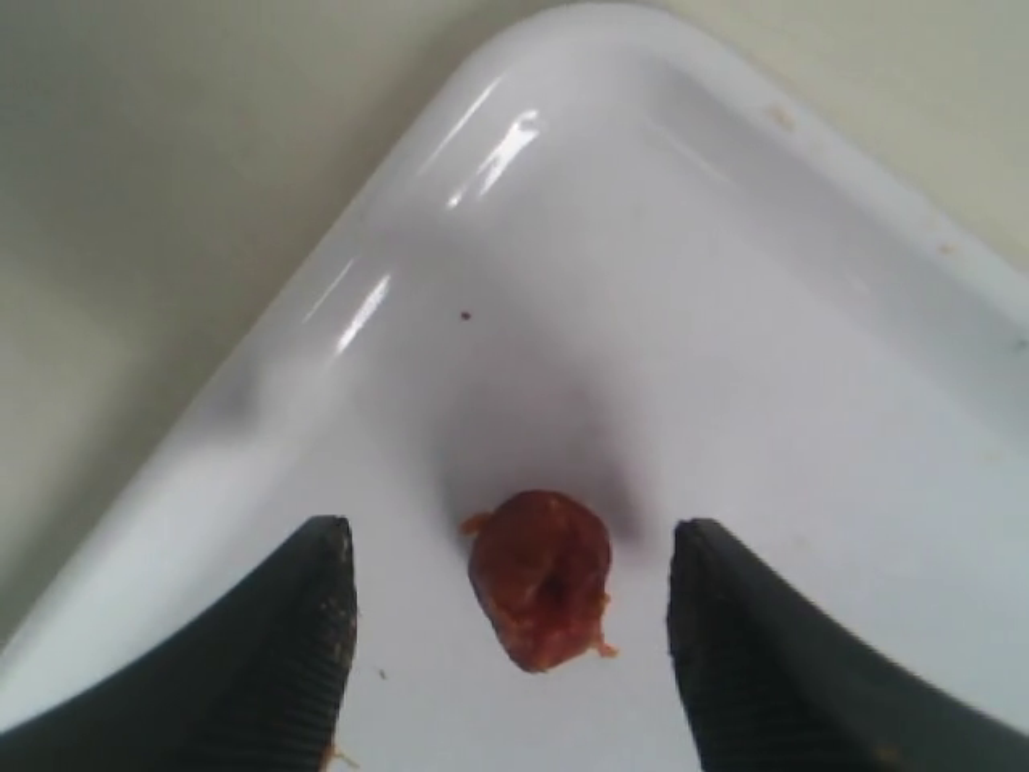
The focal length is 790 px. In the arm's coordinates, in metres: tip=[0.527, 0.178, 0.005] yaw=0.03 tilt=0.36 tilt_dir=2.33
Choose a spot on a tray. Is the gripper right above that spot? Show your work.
Tray: at (619, 282)
Going straight down, the gripper lands at: (515, 552)
Error right in the picture: about 0.012 m
Error up in the picture: about 0.044 m
Picture right, in the arm's axes = (cos(yaw), sin(yaw)) = (cos(0.03), sin(0.03)) = (1.000, 0.030)
Picture up, in the arm's axes = (-sin(yaw), cos(yaw)) = (-0.030, 1.000)
Move = error right * picture right + error up * picture up = 0.012 * (1.000, 0.030) + 0.044 * (-0.030, 1.000) = (0.011, 0.044) m
New position = tip + move = (0.527, 0.178) + (0.011, 0.044) = (0.538, 0.222) m
Distance to move = sqrt(0.011^2 + 0.044^2) = 0.045 m
Lined up (within 0.02 m)? 0.045 >= 0.02, so no
